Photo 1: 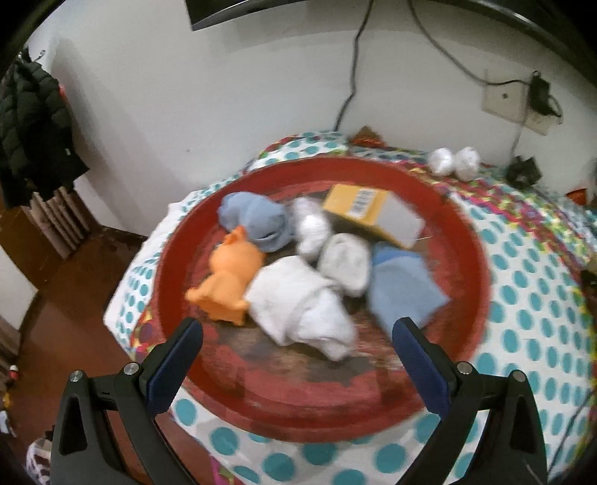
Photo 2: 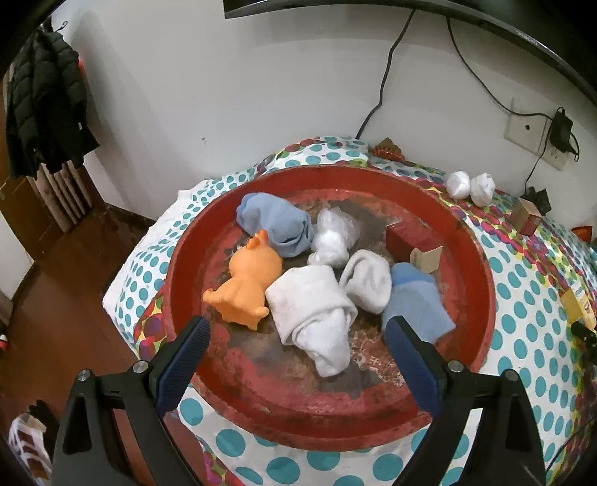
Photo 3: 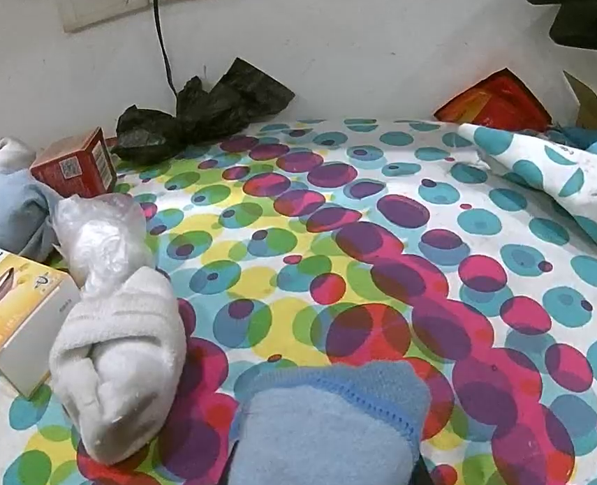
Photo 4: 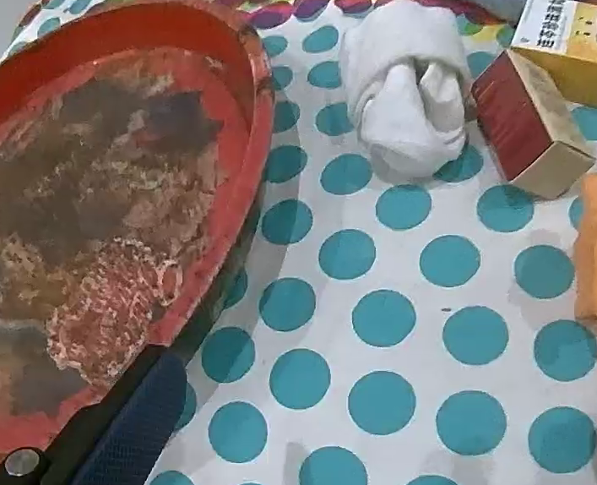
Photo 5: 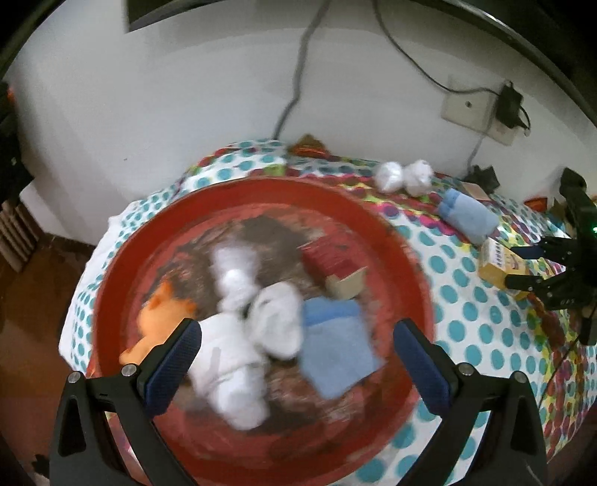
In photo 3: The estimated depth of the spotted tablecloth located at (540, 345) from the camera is 137 mm.
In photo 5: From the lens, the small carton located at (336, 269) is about 186 mm away.
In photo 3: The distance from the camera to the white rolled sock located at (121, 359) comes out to 113 mm.
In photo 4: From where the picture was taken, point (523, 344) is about 177 mm away.
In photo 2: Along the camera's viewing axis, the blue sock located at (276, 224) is 223 mm out.
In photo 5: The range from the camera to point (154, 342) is 141 mm.
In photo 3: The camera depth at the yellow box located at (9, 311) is 144 mm.
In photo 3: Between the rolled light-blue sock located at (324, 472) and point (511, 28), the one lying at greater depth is point (511, 28).
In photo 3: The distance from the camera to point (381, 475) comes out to 69 mm.
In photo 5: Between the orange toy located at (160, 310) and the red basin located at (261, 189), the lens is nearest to the orange toy.
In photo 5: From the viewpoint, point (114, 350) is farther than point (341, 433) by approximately 23 mm.
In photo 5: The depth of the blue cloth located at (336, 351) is 149 mm.
